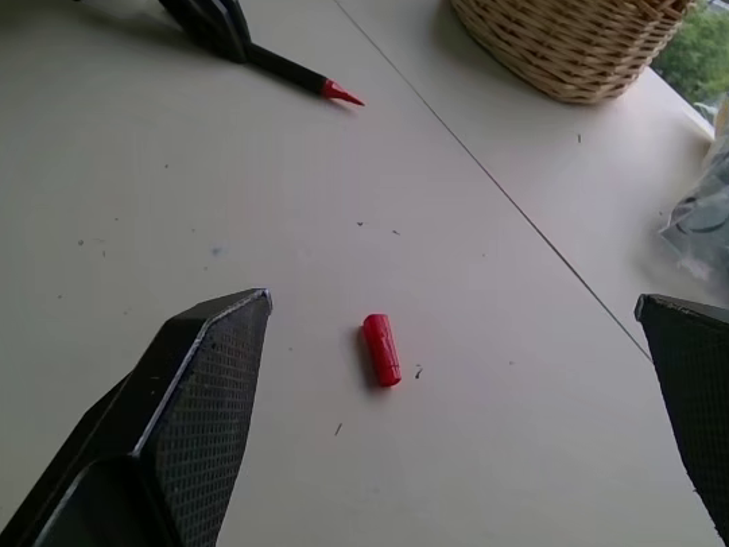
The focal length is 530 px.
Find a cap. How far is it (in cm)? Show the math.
Location: (380, 348)
Opposite edges: (374, 314), (389, 385)
Size in the image = √((389 - 374)² + (385 - 314)²) = 73 px
Real size ≈ 3.3 cm
Distance from the camera = focal length · real size / size in the image = 530 · 3.3 / 73 = 24.0 cm
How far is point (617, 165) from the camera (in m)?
0.469
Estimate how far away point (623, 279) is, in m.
0.366
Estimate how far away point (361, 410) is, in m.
0.223
